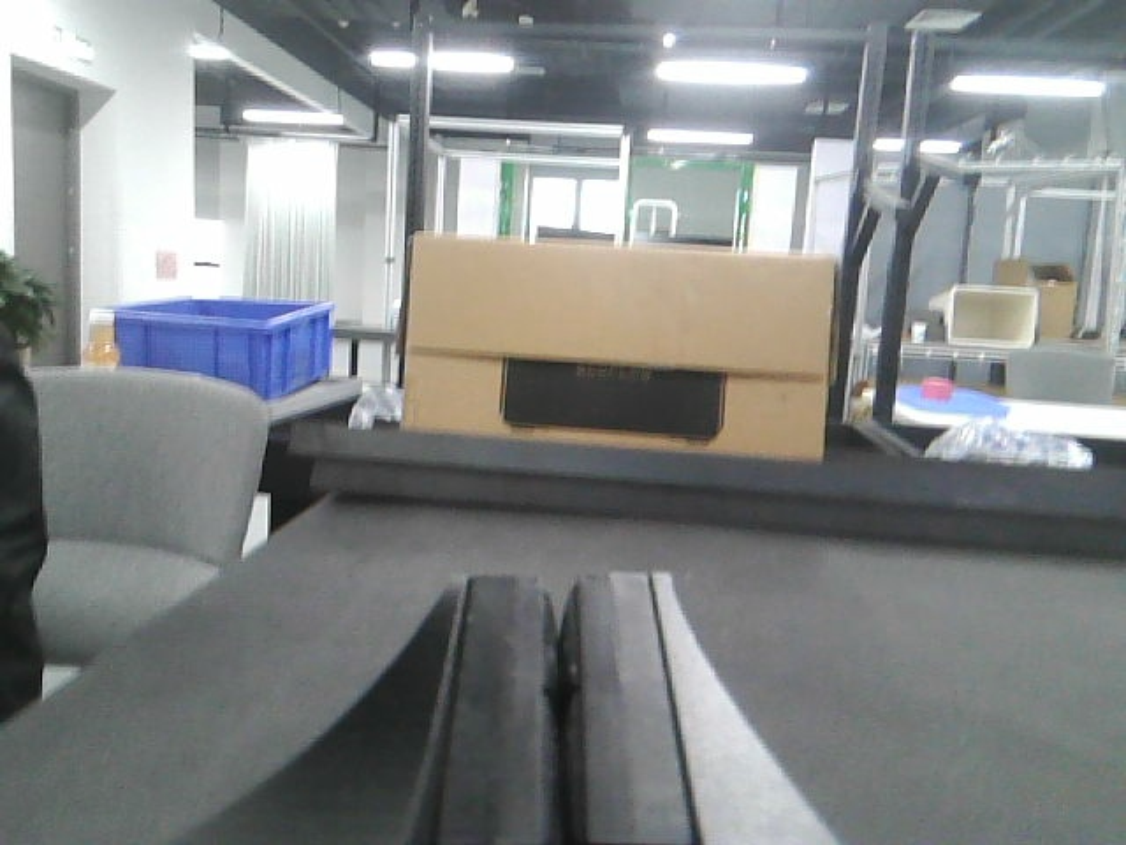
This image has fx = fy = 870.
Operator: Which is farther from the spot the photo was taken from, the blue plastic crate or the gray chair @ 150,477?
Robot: The more distant is the blue plastic crate.
